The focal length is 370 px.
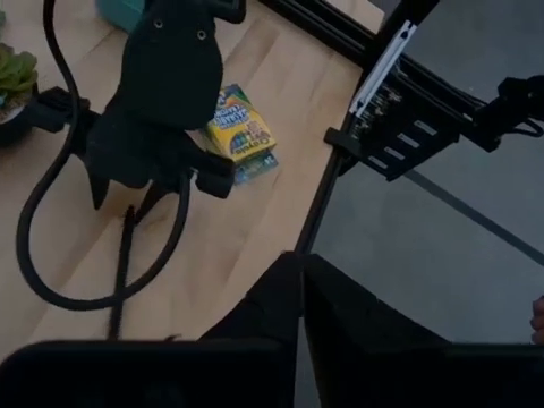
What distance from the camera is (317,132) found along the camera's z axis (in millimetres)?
536

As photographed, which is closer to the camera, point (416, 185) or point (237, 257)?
point (237, 257)

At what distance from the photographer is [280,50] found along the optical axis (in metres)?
0.57

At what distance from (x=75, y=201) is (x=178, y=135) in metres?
0.17

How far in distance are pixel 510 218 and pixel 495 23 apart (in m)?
1.70

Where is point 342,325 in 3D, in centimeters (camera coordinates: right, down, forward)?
(1.3, 2.2, 6.5)

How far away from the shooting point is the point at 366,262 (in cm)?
156.6

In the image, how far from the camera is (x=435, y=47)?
235.2 centimetres

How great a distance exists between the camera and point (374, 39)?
60.3cm

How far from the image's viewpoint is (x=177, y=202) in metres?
0.41

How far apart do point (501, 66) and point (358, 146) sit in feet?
8.77

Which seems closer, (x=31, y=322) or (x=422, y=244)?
(x=31, y=322)

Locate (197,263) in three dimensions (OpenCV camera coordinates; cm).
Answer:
(-8.1, 6.5, 39.7)

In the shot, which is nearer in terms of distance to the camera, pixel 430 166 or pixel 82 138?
pixel 82 138

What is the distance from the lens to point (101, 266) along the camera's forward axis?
0.36m

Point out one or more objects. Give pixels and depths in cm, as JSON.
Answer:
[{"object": "crayon box", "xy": [236, 127], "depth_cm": 45.3}]

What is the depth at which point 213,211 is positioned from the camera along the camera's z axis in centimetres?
42.8

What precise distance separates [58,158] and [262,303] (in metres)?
0.29
